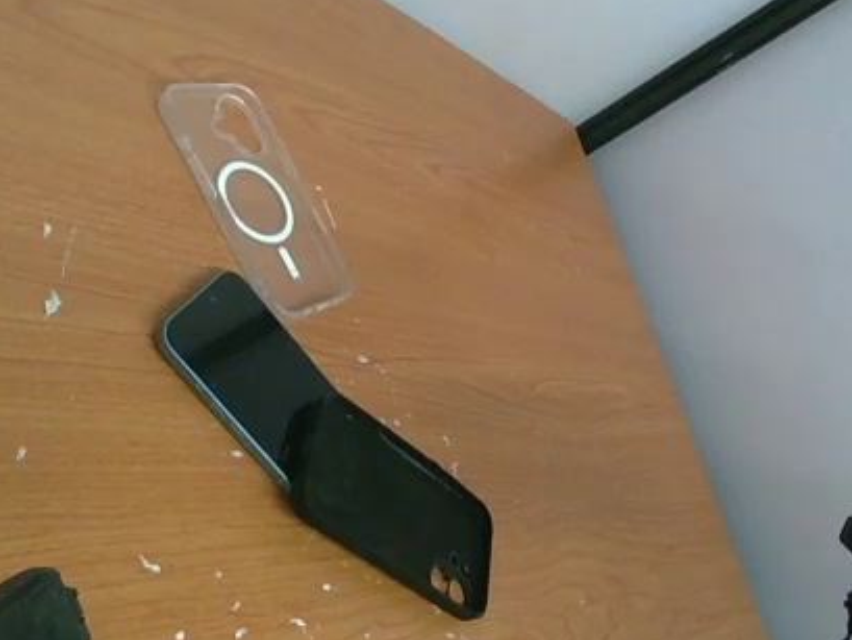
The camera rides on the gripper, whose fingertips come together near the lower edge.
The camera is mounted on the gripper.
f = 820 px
Along the gripper's pointing direction, would the black phone case at (365, 488) lie beyond a 50 centimeters advance? Answer: No.
How far laterally do the gripper fingers have to travel to be aligned with the black phone case at (365, 488) in cm? Answer: 5.2 left
